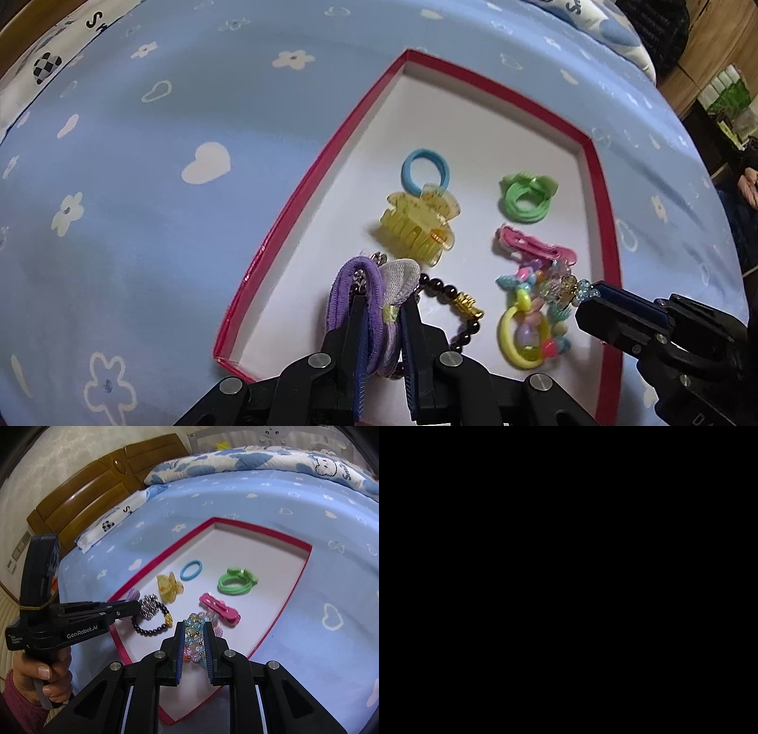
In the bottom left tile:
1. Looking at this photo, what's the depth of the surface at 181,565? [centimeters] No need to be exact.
26 cm.
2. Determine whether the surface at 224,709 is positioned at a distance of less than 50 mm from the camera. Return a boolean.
False
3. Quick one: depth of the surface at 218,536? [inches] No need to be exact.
11 in.
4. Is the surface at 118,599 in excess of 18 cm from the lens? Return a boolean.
True
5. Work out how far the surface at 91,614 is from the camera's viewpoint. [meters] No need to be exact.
0.12 m.
